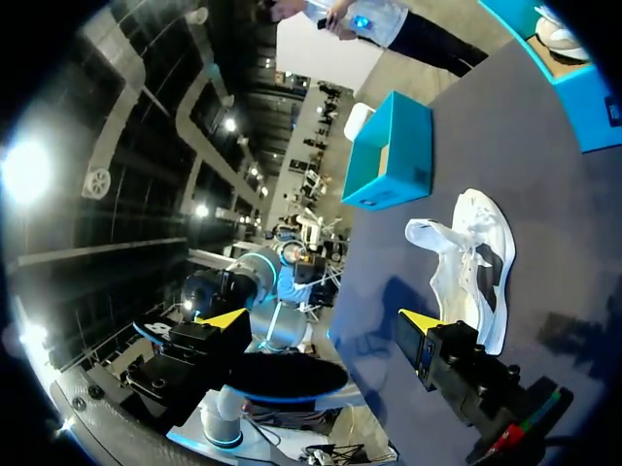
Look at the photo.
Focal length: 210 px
Estimate the camera's range to the surface at (156, 159). Tell me briefly.
Answer: That's 10.8 ft.
how far is it the surface at (164, 204) to the surface at (381, 80)
Tell me briefly.
Answer: I'd say 19.5 ft.
Depth estimate for the surface at (171, 127), please. Tell me briefly.
Answer: 10.9 ft, roughly.
